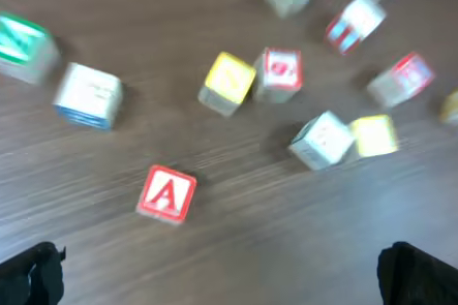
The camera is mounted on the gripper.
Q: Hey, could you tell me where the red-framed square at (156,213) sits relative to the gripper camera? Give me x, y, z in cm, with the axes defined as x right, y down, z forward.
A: -5.0, 5.1, 23.6
